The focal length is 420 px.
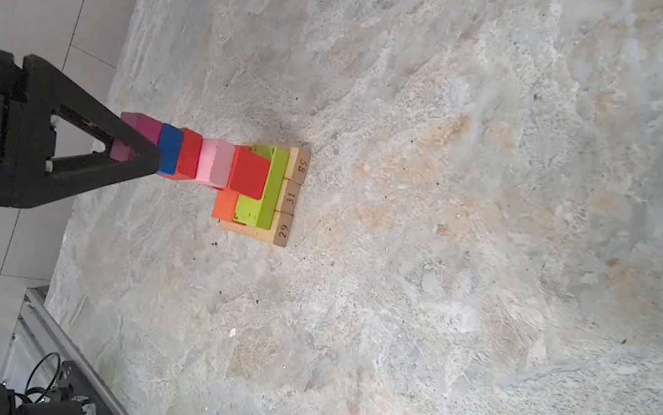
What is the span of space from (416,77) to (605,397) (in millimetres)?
212

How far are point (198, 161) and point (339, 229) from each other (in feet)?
0.355

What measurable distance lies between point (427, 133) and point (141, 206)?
36.4 cm

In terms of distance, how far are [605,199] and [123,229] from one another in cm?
50.0

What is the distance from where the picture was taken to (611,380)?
7.13 inches

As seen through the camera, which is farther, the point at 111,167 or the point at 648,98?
the point at 111,167

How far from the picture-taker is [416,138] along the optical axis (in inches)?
11.16

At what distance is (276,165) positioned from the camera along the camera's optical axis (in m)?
0.335

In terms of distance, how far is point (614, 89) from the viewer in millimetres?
213

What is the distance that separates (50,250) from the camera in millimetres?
686

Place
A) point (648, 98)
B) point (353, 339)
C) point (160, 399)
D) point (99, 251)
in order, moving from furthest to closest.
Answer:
point (99, 251), point (160, 399), point (353, 339), point (648, 98)

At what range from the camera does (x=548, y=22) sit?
0.805 feet

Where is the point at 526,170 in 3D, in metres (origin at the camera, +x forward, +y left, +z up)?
(0.232, -0.109, 0.018)

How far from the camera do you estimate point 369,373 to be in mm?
262

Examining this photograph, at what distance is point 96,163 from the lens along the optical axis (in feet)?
0.844

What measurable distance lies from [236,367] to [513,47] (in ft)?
0.973

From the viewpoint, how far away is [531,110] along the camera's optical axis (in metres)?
0.238

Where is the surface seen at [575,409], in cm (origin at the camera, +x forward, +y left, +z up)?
(18.7, -11.7, -9.1)

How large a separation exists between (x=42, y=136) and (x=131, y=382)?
1.004 feet

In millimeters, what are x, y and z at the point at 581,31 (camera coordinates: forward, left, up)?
(232, -138, 89)

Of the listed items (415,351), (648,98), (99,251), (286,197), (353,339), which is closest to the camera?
(648,98)

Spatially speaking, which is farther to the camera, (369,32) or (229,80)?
(229,80)
